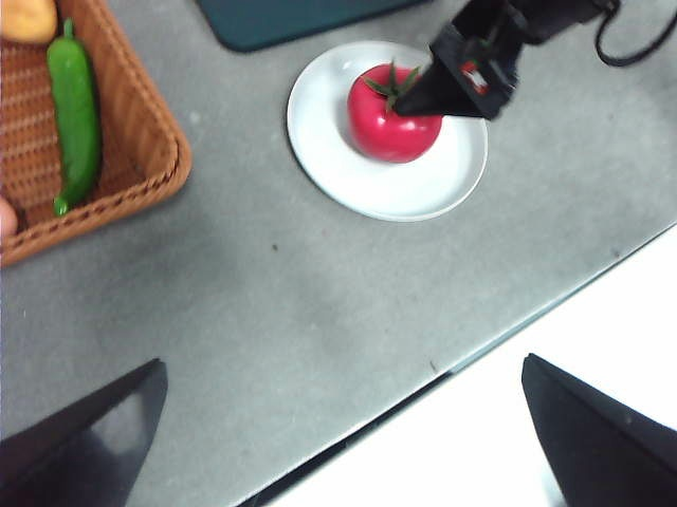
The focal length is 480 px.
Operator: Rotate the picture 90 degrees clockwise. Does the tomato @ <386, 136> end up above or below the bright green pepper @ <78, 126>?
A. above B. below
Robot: B
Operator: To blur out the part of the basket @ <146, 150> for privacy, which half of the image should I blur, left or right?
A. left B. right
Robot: A
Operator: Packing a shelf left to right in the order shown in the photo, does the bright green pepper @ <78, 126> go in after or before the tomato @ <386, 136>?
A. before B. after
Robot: A
